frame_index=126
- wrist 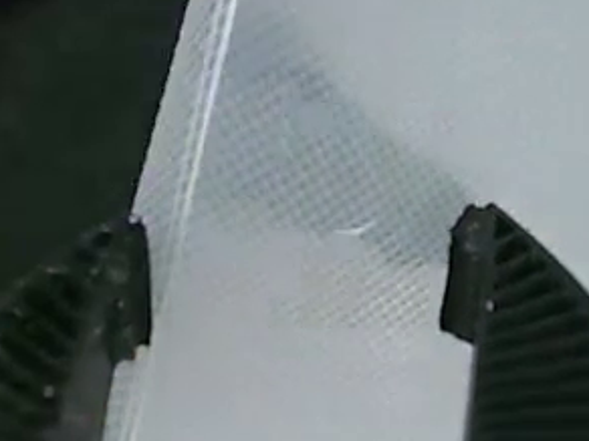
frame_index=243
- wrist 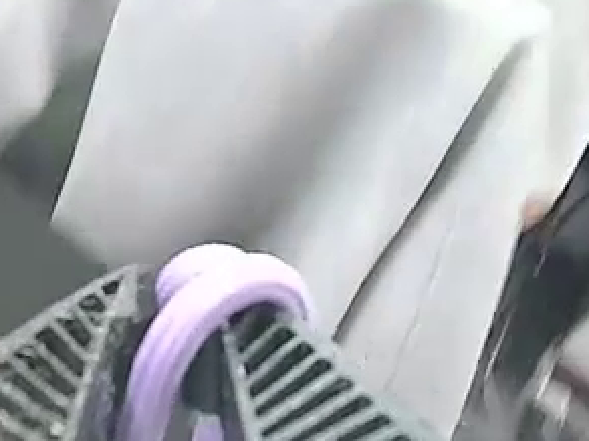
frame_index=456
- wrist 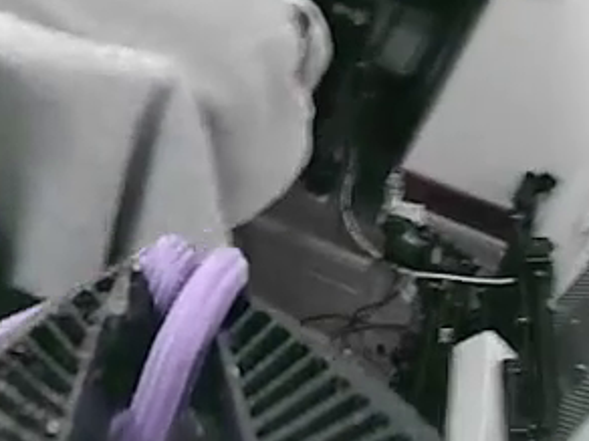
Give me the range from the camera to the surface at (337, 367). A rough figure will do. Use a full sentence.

In this image, the depth of the surface at (337, 367) is roughly 112 mm.

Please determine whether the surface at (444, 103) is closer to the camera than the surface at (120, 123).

no

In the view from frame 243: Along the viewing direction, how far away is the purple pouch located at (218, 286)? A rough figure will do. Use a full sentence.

Judging by eye, the purple pouch located at (218, 286) is 128 mm from the camera.

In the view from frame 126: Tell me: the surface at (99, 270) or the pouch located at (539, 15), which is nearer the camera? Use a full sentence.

Out of the surface at (99, 270) and the pouch located at (539, 15), closest to the camera is the surface at (99, 270).

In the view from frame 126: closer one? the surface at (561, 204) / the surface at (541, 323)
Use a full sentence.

Of the surface at (561, 204) and the surface at (541, 323), the shallower in depth is the surface at (541, 323).

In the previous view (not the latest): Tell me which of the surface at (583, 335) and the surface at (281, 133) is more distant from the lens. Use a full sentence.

Out of the surface at (583, 335) and the surface at (281, 133), the one further from the camera is the surface at (583, 335).

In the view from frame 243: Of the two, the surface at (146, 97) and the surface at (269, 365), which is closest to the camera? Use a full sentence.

Comparing the surface at (146, 97) and the surface at (269, 365), the smaller distance from the camera belongs to the surface at (269, 365).

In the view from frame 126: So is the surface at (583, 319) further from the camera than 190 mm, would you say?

no

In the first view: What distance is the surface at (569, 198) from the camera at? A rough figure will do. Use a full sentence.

The camera sees the surface at (569, 198) at a depth of 162 mm.

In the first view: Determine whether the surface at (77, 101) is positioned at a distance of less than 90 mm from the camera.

no

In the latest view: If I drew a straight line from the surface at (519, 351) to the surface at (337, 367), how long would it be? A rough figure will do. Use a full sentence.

Between the surface at (519, 351) and the surface at (337, 367), the distance is 1371 mm.

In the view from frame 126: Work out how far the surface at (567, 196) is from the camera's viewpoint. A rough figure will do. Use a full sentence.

The camera is separated from the surface at (567, 196) by 162 mm.

